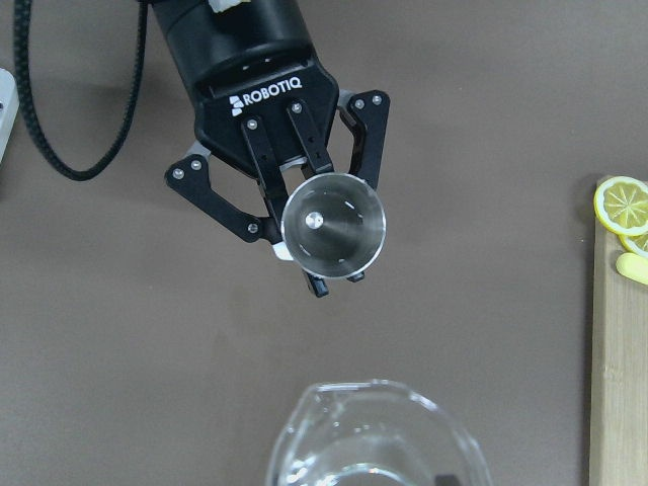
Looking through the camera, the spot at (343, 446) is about 390mm away.
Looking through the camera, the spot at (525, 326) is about 428mm away.
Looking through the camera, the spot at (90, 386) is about 397mm away.
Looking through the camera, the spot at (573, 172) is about 463mm away.
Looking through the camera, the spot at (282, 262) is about 428mm away.
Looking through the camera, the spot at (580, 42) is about 497mm away.
